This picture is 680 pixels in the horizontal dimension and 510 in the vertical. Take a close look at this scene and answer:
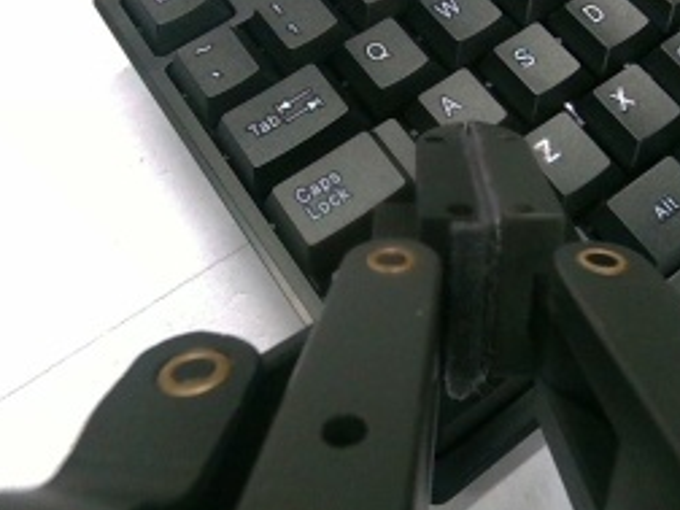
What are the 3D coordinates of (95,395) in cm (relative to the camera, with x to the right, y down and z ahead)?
(-4.7, 2.7, 12.2)

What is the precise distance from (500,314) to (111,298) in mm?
86

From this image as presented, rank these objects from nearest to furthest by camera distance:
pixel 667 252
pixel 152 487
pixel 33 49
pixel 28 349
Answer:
1. pixel 152 487
2. pixel 667 252
3. pixel 28 349
4. pixel 33 49

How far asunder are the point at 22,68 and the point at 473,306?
0.133 m

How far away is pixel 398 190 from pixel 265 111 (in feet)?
0.101

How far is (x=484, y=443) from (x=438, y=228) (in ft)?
0.134

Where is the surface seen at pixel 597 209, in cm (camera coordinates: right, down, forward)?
(4.8, -0.8, 10.3)

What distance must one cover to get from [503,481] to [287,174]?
2.74 inches

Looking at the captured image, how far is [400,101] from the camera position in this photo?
11.5 centimetres

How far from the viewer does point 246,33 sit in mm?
127

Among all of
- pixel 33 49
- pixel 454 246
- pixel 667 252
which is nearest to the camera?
pixel 454 246

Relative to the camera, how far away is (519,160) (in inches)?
3.22

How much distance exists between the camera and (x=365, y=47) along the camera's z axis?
117 mm

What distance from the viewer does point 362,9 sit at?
0.396 ft

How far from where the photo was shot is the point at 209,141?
11.9cm

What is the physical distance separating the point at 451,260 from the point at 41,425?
90 millimetres

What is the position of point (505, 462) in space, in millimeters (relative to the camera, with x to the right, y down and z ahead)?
(31, 38, 106)

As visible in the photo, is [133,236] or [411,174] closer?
[411,174]

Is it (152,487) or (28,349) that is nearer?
(152,487)

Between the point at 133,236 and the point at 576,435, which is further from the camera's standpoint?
the point at 133,236

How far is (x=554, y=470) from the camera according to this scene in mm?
104

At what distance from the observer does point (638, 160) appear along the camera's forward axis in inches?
4.13

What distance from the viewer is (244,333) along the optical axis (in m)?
0.122
